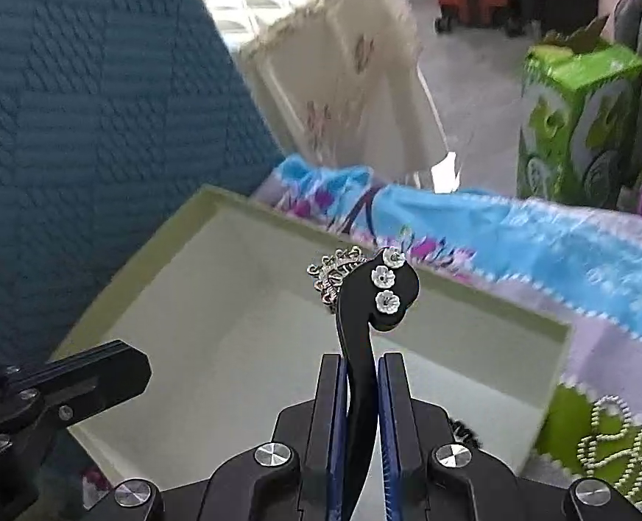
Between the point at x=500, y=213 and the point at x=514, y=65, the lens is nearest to the point at x=500, y=213.
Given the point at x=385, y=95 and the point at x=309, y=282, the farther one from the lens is the point at x=385, y=95.
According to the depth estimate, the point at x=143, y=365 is 6.0 inches from the camera.
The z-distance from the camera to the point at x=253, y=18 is 17.0 inches.
